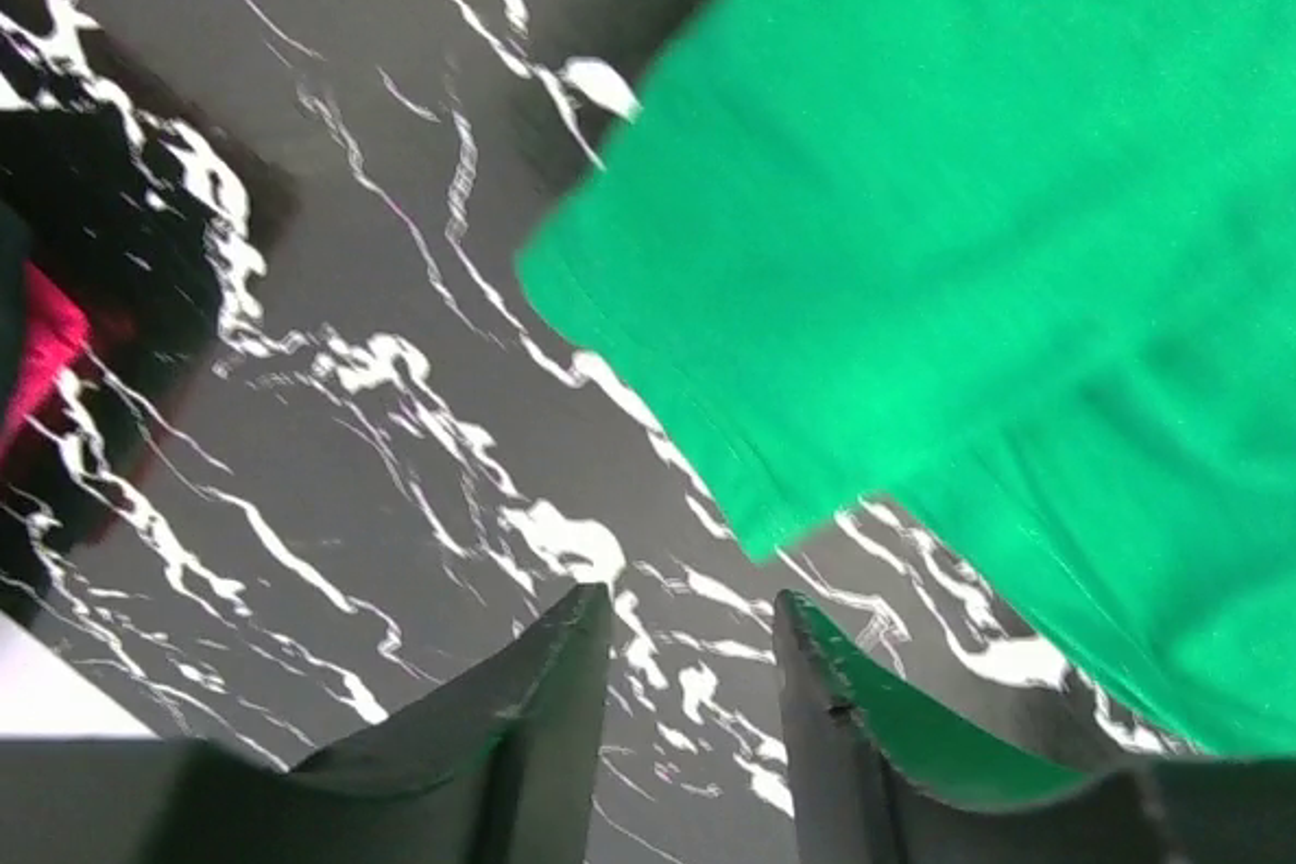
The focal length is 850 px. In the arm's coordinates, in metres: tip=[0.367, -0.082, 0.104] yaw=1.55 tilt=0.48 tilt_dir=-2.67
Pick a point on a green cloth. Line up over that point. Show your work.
Green cloth: pixel (1011, 252)
Where the gripper would land: (773, 437)
Gap right in the image ≈ 0.052 m
Gap up in the image ≈ 0.051 m
Image right, in the arm's axes = (cos(yaw), sin(yaw)) = (cos(1.55), sin(1.55)) = (0.021, 1.000)
Image up, in the arm's axes = (-sin(yaw), cos(yaw)) = (-1.000, 0.021)
Move = gap right × image right + gap up × image up = 0.052 × (0.021, 1.000) + 0.051 × (-1.000, 0.021) = (-0.050, 0.053) m
Target = tip + move = (0.367, -0.082) + (-0.050, 0.053) = (0.317, -0.029) m
Length of the move = √((-0.050)² + 0.053²) = 0.073 m
Lined up already (within 0.02 m)? 0.073 ≥ 0.02, so no
